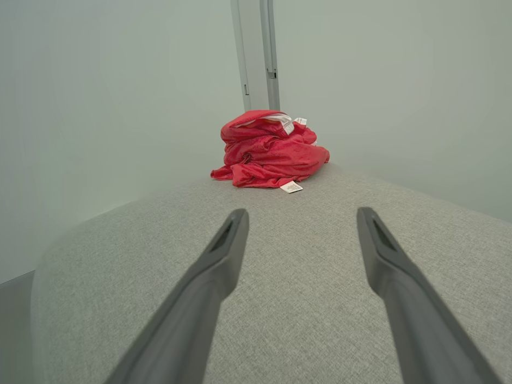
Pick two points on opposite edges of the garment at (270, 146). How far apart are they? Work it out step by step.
Real span ≈ 12.4 cm
Opposite edges: (269, 187), (271, 110)
Span in the image = √((271 − 269)² + (187 − 110)²) = 77 px
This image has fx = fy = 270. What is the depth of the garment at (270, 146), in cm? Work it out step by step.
Depth = focal length × real span ÷ span in the image = 270 × 12.4 ÷ 77 = 43.5 cm
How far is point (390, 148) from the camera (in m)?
0.745
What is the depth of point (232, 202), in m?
0.410
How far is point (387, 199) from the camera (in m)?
0.394
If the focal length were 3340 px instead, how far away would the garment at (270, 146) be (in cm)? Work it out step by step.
Depth = focal length × real span ÷ span in the image = 3340 × 12.4 ÷ 77 = 537.9 cm
